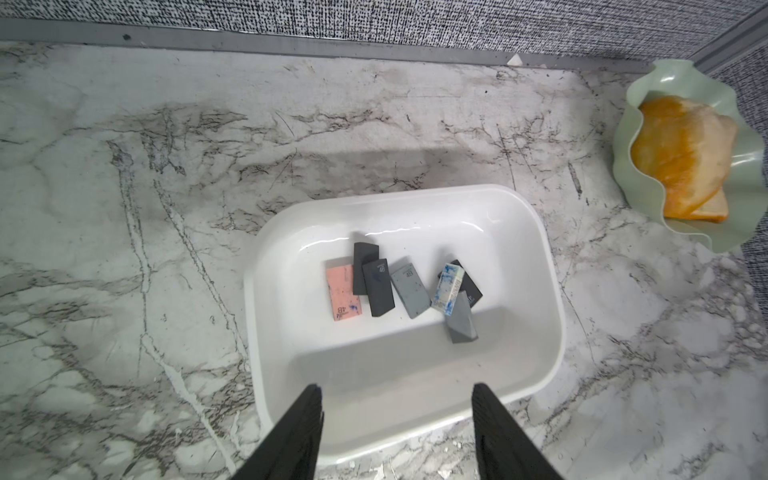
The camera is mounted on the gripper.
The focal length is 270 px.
<question>how far left or right do the fingers have to go to be in line with the pink eraser seen at (345, 302)
Give it in cm.</question>
<answer>4 centimetres to the left</answer>
<question>In the direction the gripper is pointing, how far off is the black eraser seen at (377, 269)? Give it in cm.</question>
<answer>14 centimetres</answer>
<question>Along the tool's pointing axis, how far past the tip is the pink eraser seen at (345, 302)? Give it in cm.</question>
<answer>12 centimetres</answer>
<question>The black eraser seen at (377, 269), left of the hand or right of it?</question>
<answer>left</answer>
